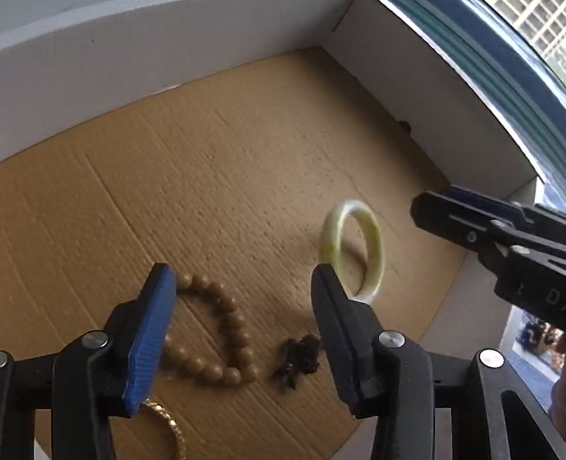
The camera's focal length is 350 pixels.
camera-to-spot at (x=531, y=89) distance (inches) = 21.5
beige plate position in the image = Not in the image.
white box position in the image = (x=109, y=63)
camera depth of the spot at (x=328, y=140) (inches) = 12.5
